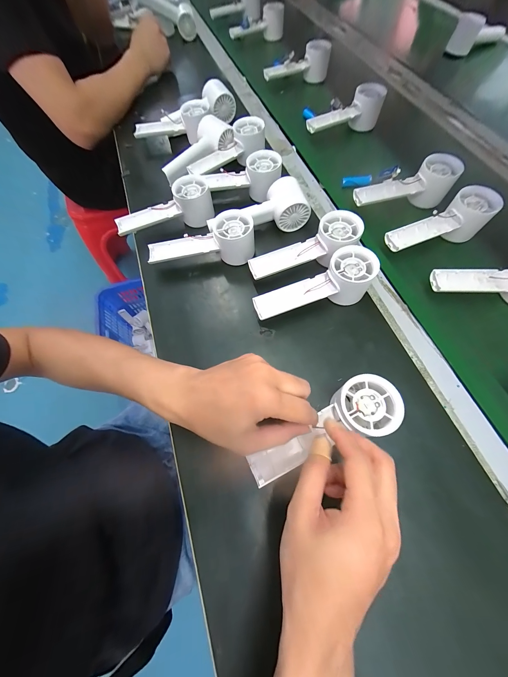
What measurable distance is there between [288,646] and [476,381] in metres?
0.341

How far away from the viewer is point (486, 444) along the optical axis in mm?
263

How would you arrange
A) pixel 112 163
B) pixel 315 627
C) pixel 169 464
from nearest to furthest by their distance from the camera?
pixel 315 627 → pixel 169 464 → pixel 112 163

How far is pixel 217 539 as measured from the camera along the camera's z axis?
24.8 centimetres

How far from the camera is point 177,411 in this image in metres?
0.206

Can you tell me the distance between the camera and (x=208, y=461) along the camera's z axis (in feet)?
0.896

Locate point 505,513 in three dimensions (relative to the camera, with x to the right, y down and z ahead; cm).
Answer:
(24.6, 17.2, 23.8)

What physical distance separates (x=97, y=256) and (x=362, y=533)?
120.9cm

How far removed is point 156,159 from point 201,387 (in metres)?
0.557

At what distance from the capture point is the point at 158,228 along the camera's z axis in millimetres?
406

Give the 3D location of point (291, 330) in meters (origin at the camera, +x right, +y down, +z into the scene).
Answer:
(0.051, -0.010, 0.330)

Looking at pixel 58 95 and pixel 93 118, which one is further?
pixel 93 118

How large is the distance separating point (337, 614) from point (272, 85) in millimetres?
912

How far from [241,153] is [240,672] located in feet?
2.186

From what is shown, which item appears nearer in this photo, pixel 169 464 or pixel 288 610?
pixel 288 610

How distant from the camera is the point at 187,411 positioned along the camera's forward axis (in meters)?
0.202

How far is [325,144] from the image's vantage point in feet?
1.658

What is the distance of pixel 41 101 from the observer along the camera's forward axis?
0.477 m

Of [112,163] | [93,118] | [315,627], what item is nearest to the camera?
[315,627]

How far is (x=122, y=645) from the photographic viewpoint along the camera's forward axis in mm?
295

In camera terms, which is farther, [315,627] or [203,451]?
[203,451]

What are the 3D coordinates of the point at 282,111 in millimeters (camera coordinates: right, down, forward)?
(77, -604, 646)

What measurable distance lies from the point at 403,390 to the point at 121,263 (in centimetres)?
148.4
